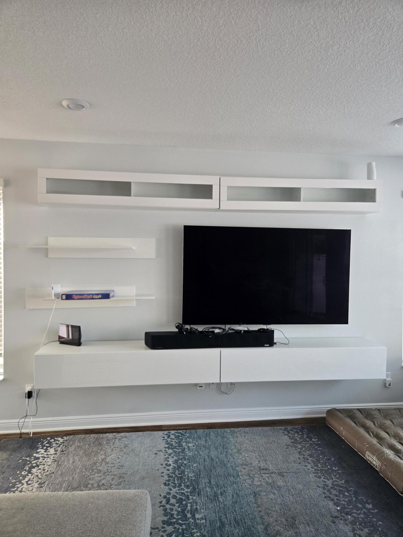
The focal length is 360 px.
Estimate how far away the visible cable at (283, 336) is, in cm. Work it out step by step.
Opposite edges: (276, 328), (276, 344)
Real size ~ 15.7 cm
Size in the image = 344 - 328 = 16 px
Depth = focal length * real size / size in the image = 360 * 15.7 / 16 = 353.2 cm
